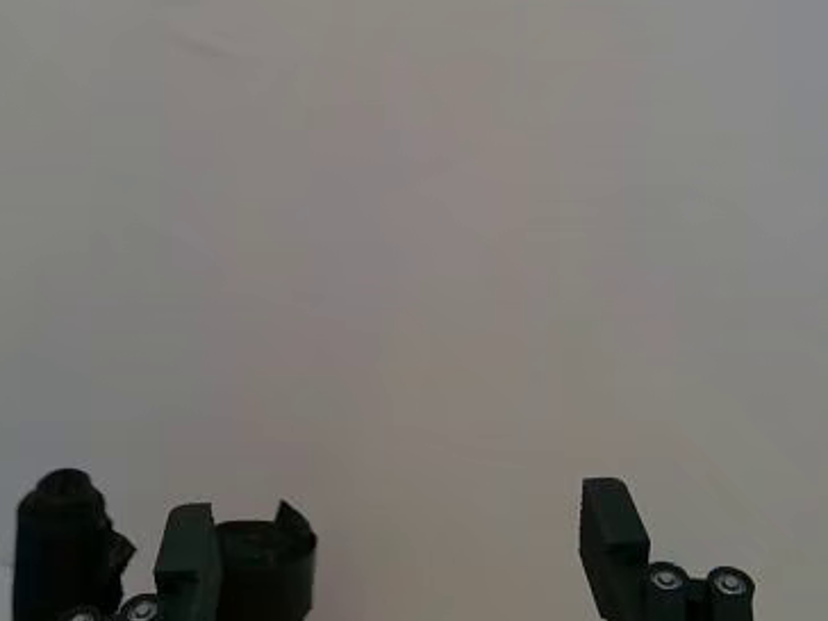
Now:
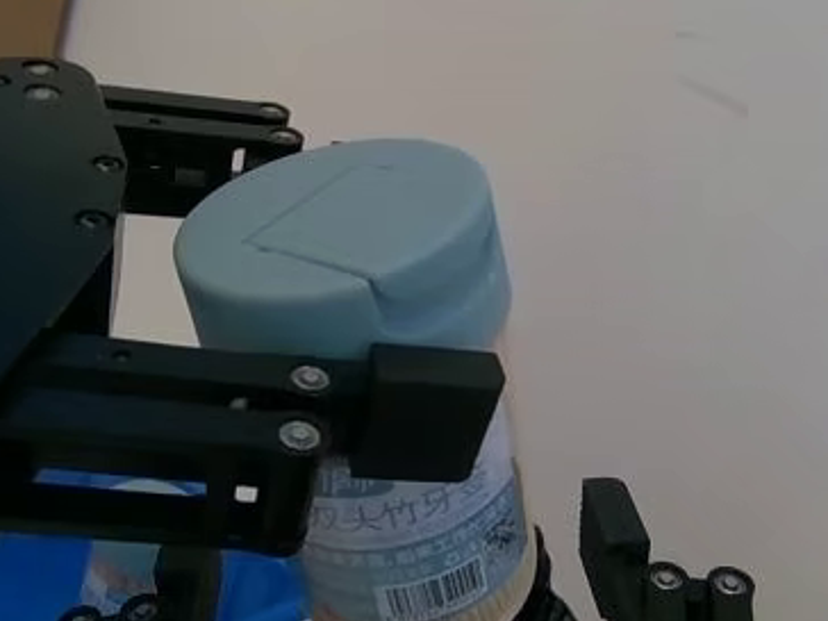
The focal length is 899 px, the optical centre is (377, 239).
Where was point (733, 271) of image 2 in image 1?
[243, 198]
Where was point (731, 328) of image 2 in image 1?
[253, 249]
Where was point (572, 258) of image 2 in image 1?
[115, 220]
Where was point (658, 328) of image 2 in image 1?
[198, 265]
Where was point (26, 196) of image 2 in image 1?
out of view
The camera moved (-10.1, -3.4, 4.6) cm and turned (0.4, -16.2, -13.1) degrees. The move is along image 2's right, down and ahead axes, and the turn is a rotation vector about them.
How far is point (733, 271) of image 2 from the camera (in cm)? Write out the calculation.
Same point in image 1: (243, 198)
Lens distortion: small
Without the rotation = (243, 198) rotated by (-0.4, 16.2, 13.1) degrees = (509, 204)
Disparity in x = 509 - 733 = -224 px
Pixels from centre = 509 - 377 = 132 px
Depth = (focal length · move right - pixels from centre · move ahead) / disparity = (899 · (-10.1) - 132 · 4.6) / (-224) = (-9079.9 - 607.2) / (-224) = -9687.1 / (-224) = 43.2 cm
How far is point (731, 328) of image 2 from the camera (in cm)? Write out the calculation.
Same point in image 1: (253, 249)
Lens distortion: small
Without the rotation = (253, 249) rotated by (-0.4, 16.2, 13.1) degrees = (507, 256)
Disparity in x = 507 - 731 = -224 px
Pixels from centre = 507 - 377 = 130 px
Depth = (focal length · move right - pixels from centre · move ahead) / disparity = (899 · (-10.1) - 130 · 4.6) / (-224) = (-9079.9 - 598) / (-224) = -9677.9 / (-224) = 43.2 cm
